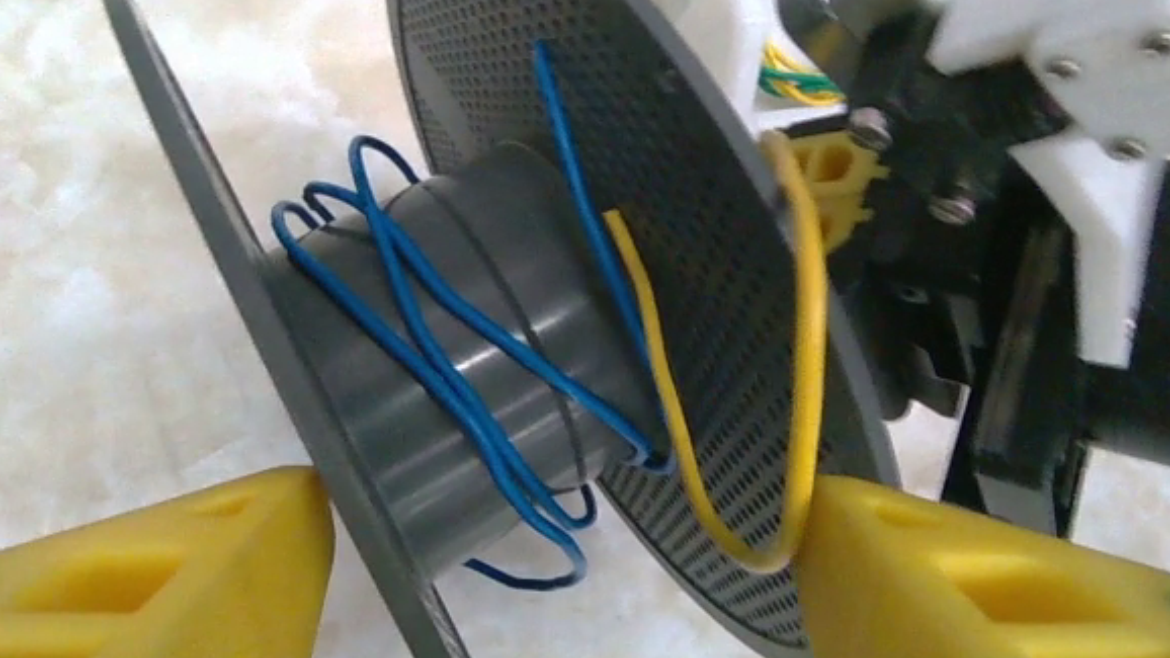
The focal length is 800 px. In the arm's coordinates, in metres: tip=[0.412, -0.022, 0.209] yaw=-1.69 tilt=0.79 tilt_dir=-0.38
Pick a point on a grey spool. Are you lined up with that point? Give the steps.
Grey spool: pixel (468, 339)
Going straight down, the gripper lands at: (500, 498)
Gap right in the image ≈ -0.007 m
Gap up in the image ≈ 0.024 m
Image right, in the arm's axes = (cos(yaw), sin(yaw)) = (cos(-1.69), sin(-1.69)) = (-0.119, -0.993)
Image up, in the arm's axes = (-sin(yaw), cos(yaw)) = (0.993, -0.119)
Move = gap right × image right + gap up × image up = -0.007 × (-0.119, -0.993) + 0.024 × (0.993, -0.119) = (0.025, 0.004) m
New position = tip + move = (0.412, -0.022) + (0.025, 0.004) = (0.437, -0.018) m
Length of the move = √(0.025² + 0.004²) = 0.025 m
Lined up (within 0.02 m)? 0.025 ≥ 0.02, so no
